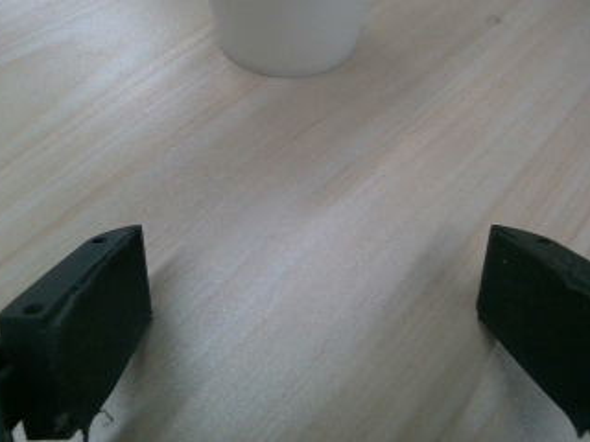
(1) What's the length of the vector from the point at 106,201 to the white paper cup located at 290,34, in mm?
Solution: About 80 mm.
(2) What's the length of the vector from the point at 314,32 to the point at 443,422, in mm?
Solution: About 119 mm.
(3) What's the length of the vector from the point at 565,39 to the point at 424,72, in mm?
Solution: About 60 mm.
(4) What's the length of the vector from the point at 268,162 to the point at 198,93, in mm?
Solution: About 40 mm.
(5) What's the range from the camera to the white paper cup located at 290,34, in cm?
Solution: It's roughly 13.3 cm from the lens.
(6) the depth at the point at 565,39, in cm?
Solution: I'd estimate 15.9 cm.
